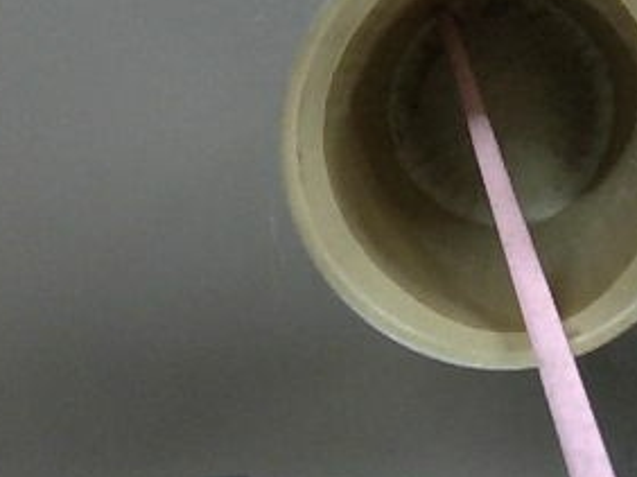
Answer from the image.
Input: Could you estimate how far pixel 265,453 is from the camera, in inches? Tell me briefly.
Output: Roughly 13.6 in from the viewpoint.
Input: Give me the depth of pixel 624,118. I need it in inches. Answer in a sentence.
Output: That's 11.4 in.
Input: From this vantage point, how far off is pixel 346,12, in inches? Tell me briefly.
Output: 7.5 in.
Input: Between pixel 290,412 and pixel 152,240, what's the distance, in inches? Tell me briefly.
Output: Around 2.7 in, point to point.
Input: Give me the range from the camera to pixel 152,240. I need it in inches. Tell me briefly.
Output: Looks like 13.3 in.
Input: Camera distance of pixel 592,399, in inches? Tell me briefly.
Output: About 12.7 in.
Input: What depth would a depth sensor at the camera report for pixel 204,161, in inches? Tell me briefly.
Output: Estimated at 13.0 in.
